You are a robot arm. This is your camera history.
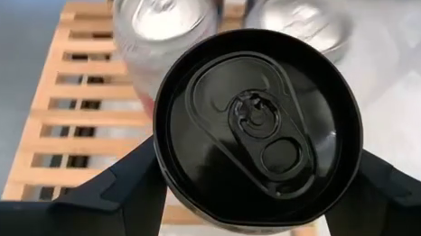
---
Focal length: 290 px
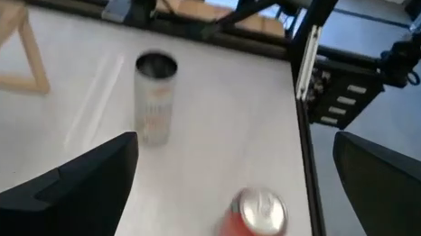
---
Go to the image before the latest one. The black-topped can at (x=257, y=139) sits 0.074 meters from the camera.
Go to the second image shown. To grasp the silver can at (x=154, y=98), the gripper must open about 0.052 meters.
